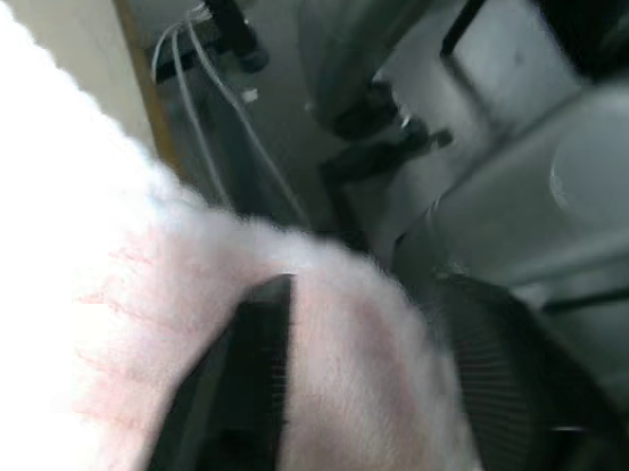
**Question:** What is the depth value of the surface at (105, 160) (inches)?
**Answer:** 5.3 in from the camera.

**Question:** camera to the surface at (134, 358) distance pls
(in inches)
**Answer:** Maybe 4.3 in.

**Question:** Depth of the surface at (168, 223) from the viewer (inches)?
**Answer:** I'd estimate 4.8 in.

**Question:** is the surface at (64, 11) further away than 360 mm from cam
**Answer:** No.

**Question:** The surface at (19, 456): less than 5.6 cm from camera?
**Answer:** No.

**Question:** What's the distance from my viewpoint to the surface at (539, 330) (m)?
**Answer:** Depth: 0.074 m.

